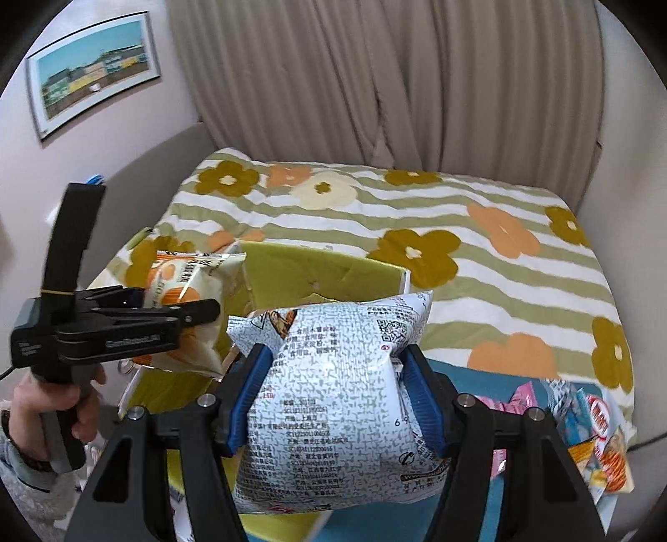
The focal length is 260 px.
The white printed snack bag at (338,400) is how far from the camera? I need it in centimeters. roughly 7.5 centimetres
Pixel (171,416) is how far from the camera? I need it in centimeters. roughly 6.4 centimetres
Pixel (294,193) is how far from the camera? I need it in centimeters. roughly 101.0 centimetres
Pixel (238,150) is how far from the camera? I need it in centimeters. roughly 129.9 centimetres
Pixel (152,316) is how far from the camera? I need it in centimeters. roughly 12.9 centimetres
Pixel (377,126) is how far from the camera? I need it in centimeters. roughly 104.9 centimetres
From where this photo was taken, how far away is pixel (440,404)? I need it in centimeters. roughly 6.9 centimetres
